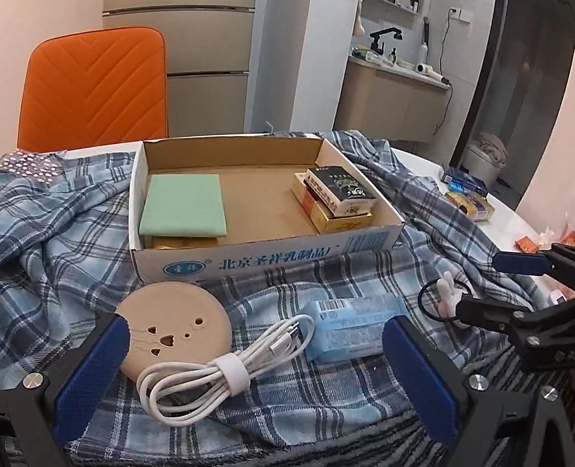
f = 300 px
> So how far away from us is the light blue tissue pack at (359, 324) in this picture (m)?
Maybe 0.197 m.
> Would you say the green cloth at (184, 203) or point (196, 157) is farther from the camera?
Point (196, 157) lies farther out.
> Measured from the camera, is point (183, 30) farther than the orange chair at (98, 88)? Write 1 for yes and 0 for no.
1
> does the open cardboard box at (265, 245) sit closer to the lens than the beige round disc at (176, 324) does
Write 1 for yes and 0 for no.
0
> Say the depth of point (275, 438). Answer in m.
It's 0.140 m away.
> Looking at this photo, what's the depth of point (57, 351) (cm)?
Depth: 13.7 cm.
